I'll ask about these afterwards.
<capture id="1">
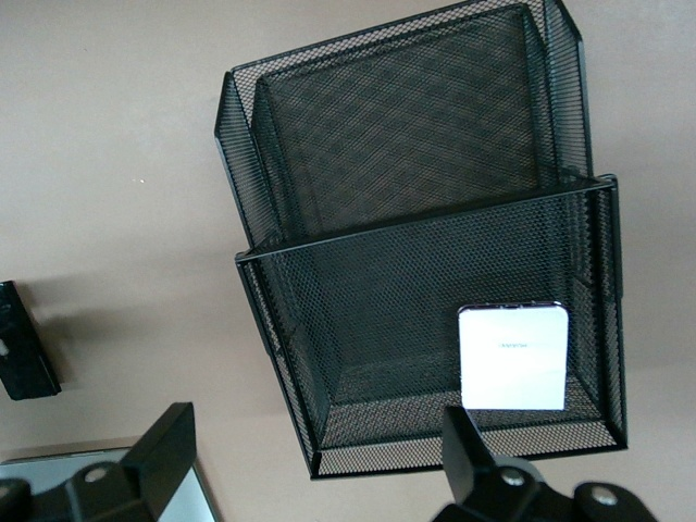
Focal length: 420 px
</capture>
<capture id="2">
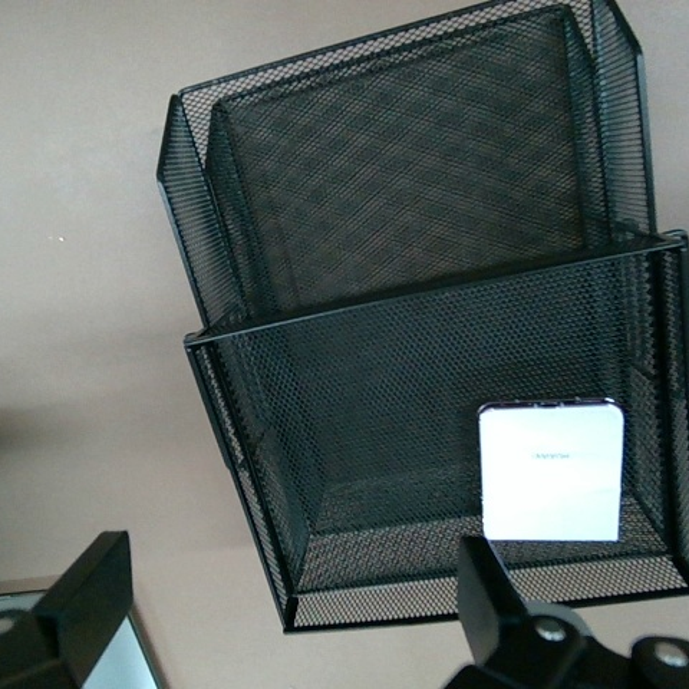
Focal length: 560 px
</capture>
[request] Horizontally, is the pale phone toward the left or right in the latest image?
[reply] right
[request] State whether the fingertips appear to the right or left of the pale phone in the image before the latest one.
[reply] left
